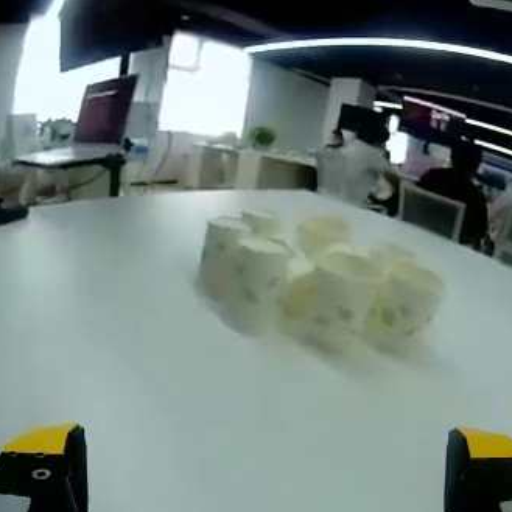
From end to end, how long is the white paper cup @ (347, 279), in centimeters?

around 9.8 centimeters

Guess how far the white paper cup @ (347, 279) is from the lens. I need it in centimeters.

28.1 centimeters.

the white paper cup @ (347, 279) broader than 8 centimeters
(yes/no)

no

